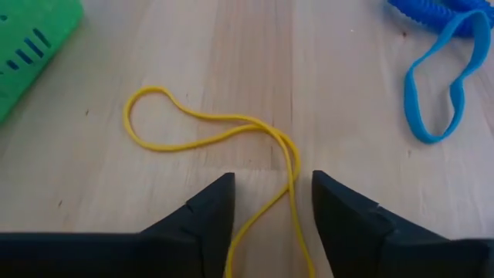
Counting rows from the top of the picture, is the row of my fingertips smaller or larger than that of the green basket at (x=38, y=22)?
Larger
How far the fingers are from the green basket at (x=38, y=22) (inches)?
5.7 in
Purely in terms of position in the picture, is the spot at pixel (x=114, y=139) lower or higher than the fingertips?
Higher
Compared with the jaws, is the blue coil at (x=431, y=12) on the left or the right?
Right
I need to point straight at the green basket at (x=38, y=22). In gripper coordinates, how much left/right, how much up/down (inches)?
Left 4.7 in, up 2.7 in
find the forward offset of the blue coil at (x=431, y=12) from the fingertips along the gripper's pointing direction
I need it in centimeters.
4.8 cm
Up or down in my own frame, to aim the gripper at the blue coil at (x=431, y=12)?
Up
